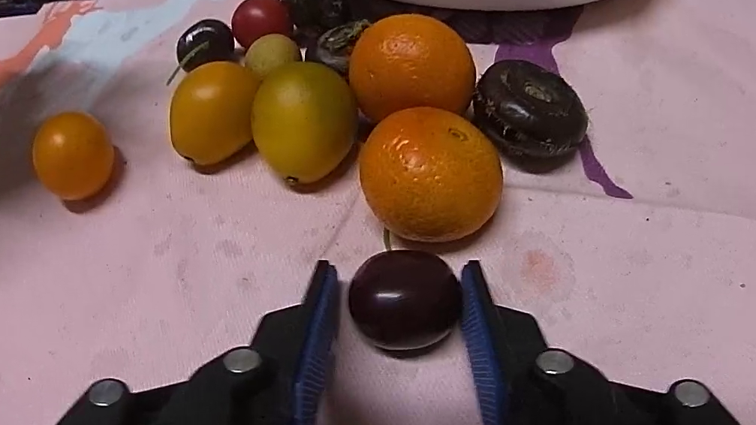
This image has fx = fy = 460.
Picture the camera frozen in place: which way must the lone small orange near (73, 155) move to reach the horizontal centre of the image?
right

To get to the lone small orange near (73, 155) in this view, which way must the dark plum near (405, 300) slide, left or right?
left

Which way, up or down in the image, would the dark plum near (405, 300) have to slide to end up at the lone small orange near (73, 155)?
up

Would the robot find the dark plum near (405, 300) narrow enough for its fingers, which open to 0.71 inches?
no

